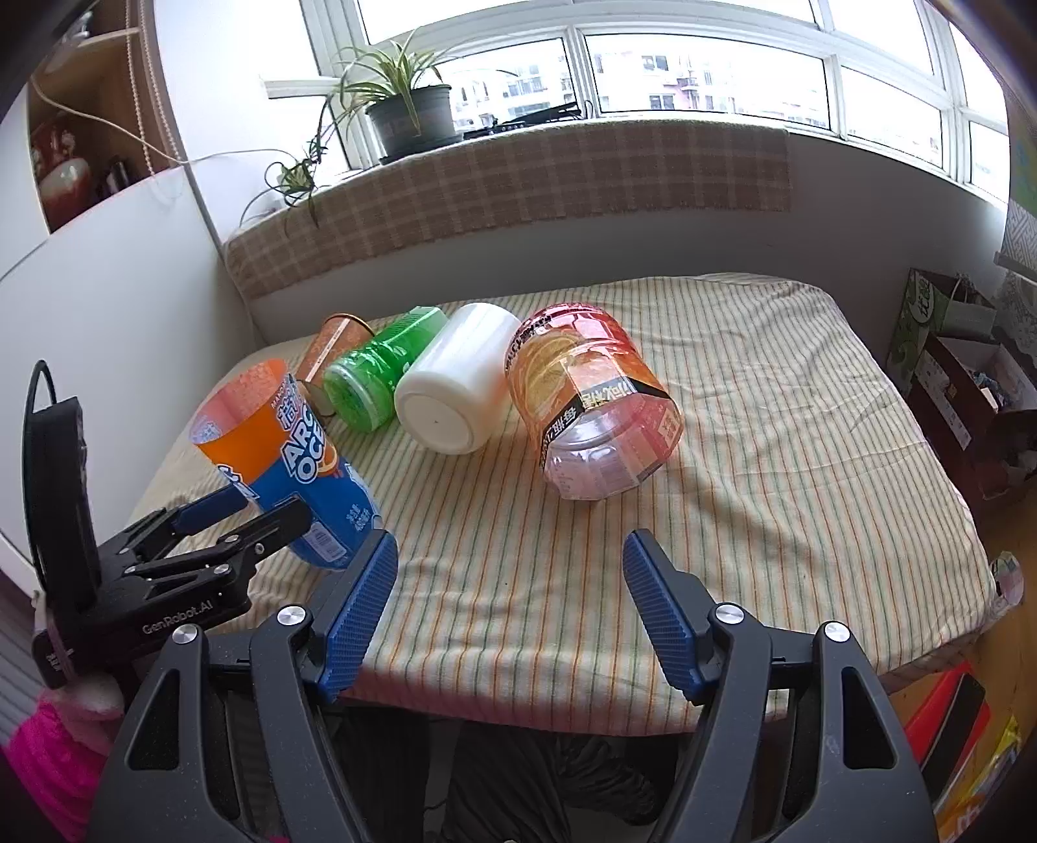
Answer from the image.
How broad is the plastic jar at pixel x=603, y=423? I need it in cm. -> ~7.3cm
What's the biggest dimension of the plastic jar at pixel x=603, y=423? I need it in cm. -> ~11.9cm
What is the true 3D distance from the striped cloth at pixel x=804, y=493 to the plastic jar at pixel x=603, y=423? I need it in cm. -> ~14.0cm
What's the depth to the potted spider plant at pixel x=412, y=118? I need it in cm. -> ~47.5cm
